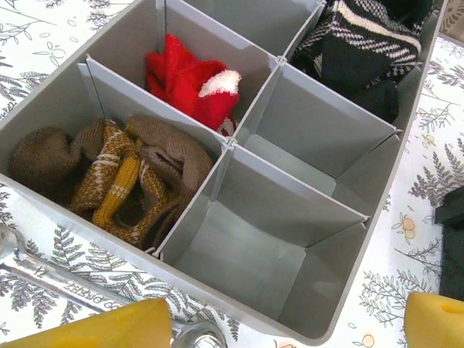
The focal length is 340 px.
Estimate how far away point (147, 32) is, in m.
0.186
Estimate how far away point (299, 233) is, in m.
0.208
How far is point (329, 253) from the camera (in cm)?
19.1
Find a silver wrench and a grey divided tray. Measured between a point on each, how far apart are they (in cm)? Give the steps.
Silver wrench: pixel (16, 261), depth ≈ 18.2 cm
Grey divided tray: pixel (268, 244), depth ≈ 22.5 cm
Difference across the image ≈ 13.5 cm
Depth difference = 22.5 - 18.2 = 4.3 cm
Distance = sqrt(difference across the image^2 + depth difference^2) = sqrt(13.5^2 + 4.3^2) = 14.2 cm
